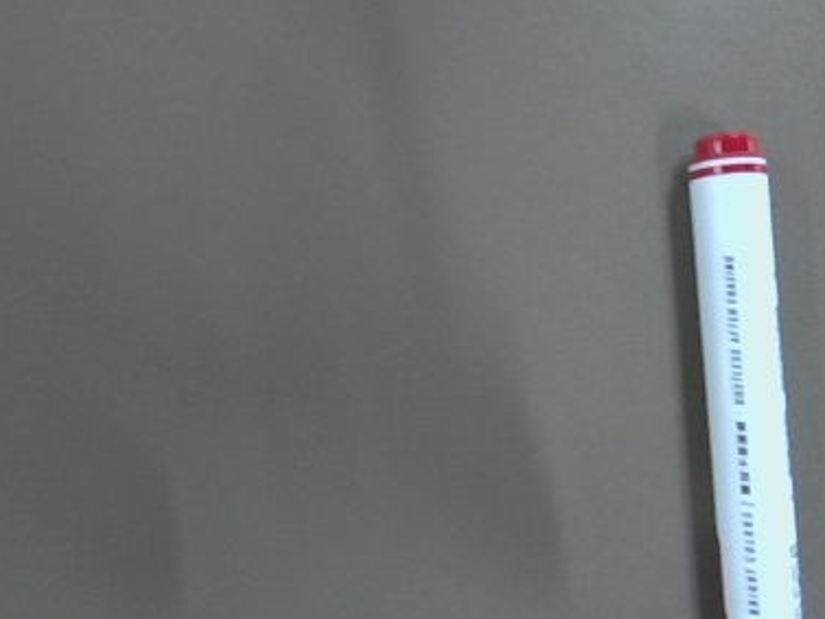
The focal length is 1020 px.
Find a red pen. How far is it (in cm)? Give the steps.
Location: (751, 453)
Edge pixels: (712, 461), (788, 455)
Apparent span = sqrt((788 - 712)^2 + (461 - 455)^2) = 76 px
Real span ≈ 1.4 cm
Distance = focal length * real span / apparent span = 1020 * 1.4 / 76 = 18.8 cm
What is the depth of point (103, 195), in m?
0.196
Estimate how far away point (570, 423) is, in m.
0.199
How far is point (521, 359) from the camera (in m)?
0.199
